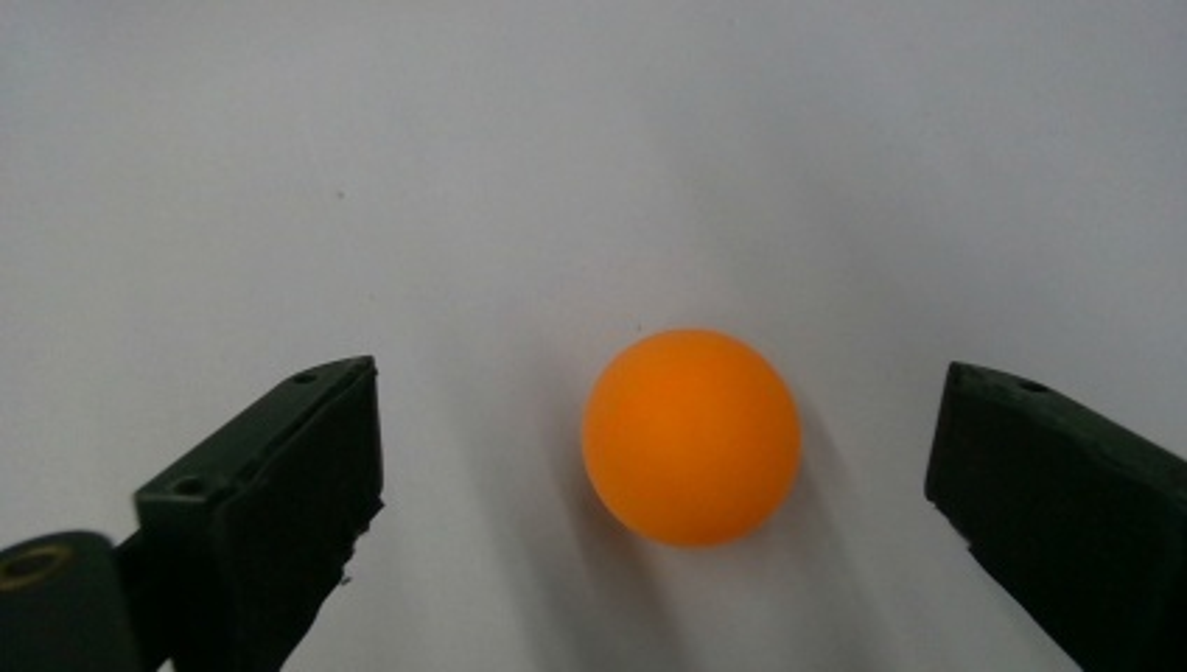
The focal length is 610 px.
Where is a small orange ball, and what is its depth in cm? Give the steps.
Location: (692, 438)
Opposite edges: (583, 438), (802, 438)
Span in pixels = 802 - 583 = 219 px
Actual span ≈ 4.0 cm
Depth = focal length * actual span / span in pixels = 610 * 4.0 / 219 = 11.1 cm
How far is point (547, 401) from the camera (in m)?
0.140
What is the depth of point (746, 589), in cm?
12.7
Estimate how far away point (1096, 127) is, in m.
0.159
